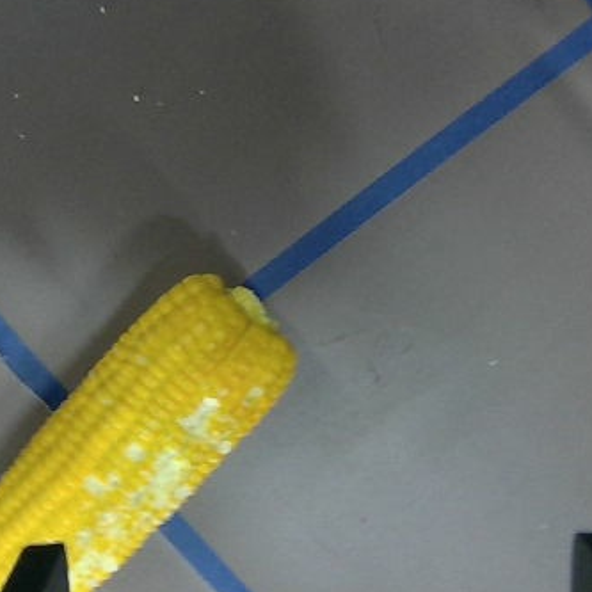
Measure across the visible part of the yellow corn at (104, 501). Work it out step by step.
Actual size ≈ 4.8 cm
Endpoints: (35, 436), (144, 538)
Size in pixels = √((144 - 35)² + (538 - 436)²) = 149 px
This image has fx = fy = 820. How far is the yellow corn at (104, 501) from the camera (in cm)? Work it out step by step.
Depth = focal length · actual size / size in pixels = 820 · 4.8 / 149 = 26.4 cm
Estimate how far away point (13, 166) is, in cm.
27.7
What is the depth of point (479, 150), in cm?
29.7
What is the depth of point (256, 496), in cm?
31.2
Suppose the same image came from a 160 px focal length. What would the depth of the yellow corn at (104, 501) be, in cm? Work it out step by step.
Depth = focal length · actual size / size in pixels = 160 · 4.8 / 149 = 5.2 cm
